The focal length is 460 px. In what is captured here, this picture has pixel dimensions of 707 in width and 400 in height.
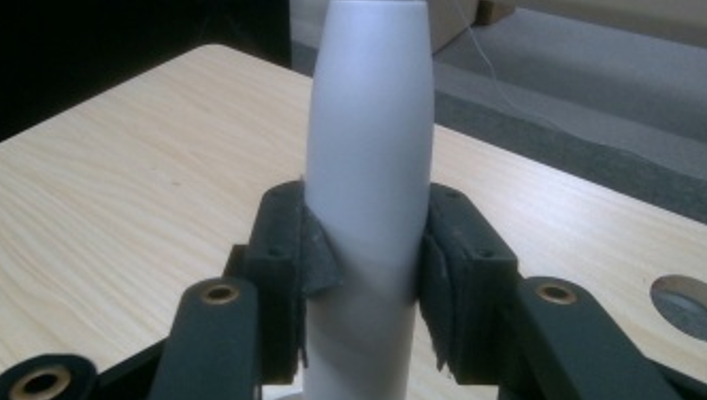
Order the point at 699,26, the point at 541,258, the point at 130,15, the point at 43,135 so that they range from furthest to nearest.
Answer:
the point at 699,26, the point at 130,15, the point at 43,135, the point at 541,258

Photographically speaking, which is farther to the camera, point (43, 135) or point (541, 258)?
point (43, 135)

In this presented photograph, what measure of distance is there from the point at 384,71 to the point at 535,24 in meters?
2.416

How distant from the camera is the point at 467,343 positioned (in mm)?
79

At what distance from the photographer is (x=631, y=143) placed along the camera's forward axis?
1.589 metres

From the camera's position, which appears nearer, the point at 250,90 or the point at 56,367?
the point at 56,367

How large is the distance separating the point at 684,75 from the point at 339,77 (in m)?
2.284

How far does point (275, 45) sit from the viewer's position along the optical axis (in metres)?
1.243

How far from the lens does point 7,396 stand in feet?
0.173

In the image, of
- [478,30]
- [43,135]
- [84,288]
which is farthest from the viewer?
[478,30]

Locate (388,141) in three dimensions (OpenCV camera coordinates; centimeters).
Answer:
(0.6, -1.0, 8.3)

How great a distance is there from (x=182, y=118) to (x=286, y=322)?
0.413 meters

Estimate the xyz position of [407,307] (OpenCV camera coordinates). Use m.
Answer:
(0.011, 0.022, 0.096)

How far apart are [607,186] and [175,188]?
1408 millimetres

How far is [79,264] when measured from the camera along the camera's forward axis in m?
0.312

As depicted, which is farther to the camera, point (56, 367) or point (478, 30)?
point (478, 30)

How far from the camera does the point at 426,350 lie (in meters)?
0.280

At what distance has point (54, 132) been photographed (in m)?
0.420

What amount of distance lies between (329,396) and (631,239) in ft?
1.046

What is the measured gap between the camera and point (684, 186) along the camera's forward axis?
4.771ft

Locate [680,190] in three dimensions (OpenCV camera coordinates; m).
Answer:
(0.961, -0.030, 1.440)

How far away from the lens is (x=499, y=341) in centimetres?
7.8

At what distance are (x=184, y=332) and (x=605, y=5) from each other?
1640 mm
